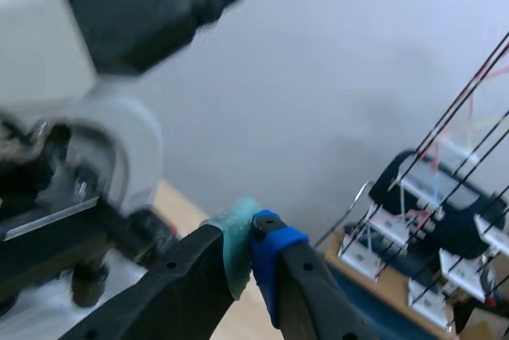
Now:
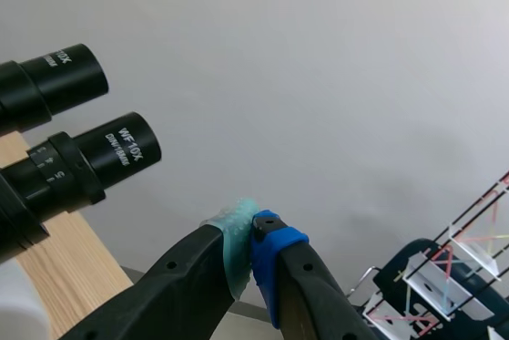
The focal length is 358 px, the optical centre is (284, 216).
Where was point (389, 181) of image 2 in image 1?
[371, 100]
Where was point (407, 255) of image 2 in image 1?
[397, 165]
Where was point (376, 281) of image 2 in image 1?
[371, 194]
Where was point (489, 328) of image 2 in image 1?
[475, 216]
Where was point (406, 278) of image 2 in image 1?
[400, 179]
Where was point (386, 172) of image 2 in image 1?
[368, 91]
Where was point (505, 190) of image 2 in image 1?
[478, 82]
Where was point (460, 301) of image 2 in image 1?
[448, 192]
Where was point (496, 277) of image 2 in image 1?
[477, 163]
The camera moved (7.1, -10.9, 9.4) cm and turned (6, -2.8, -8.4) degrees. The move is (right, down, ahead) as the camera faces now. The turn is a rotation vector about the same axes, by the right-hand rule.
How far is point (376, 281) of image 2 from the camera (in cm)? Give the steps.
In image 1: (371, 194)
Lens distortion: small
Corrected for the turn = (371, 194) rotated by (-6, 2.8, 8.4) degrees = (389, 246)
Disparity in y = 246 - 281 = -35 px
Pixels from centre = 246 - 216 = 30 px
Depth = (focal length * move down - pixels from centre * move ahead) / disparity = (358 * (-10.9) - 30 * 9.4) / (-35) = (-3902.2 - 282) / (-35) = -4184.2 / (-35) = 119.5 cm
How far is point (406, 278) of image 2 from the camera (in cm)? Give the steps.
In image 1: (400, 179)
Lens distortion: small
Corrected for the turn = (400, 179) rotated by (-6, 2.8, 8.4) degrees = (421, 235)
Disparity in y = 235 - 278 = -43 px
Pixels from centre = 235 - 216 = 19 px
Depth = (focal length * move down - pixels from centre * move ahead) / disparity = (358 * (-10.9) - 19 * 9.4) / (-43) = (-3902.2 - 178.6) / (-43) = -4080.8 / (-43) = 94.9 cm
